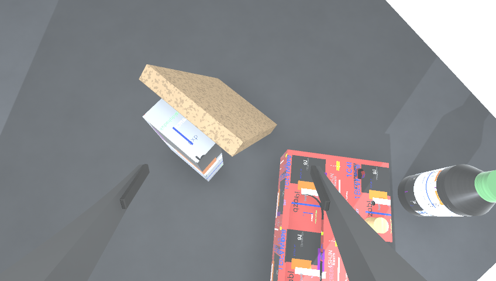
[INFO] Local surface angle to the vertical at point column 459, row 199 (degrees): 33
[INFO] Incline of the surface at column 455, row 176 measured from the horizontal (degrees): 57
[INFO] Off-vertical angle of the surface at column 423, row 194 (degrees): 0
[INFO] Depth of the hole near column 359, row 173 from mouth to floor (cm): 0.8
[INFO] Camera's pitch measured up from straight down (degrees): 17
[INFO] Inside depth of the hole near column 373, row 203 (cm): 0.8
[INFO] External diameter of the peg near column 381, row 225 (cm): 1.6
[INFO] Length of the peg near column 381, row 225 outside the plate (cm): 2.1
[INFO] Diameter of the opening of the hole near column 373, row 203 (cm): 0.5
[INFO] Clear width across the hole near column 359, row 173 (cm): 1.3
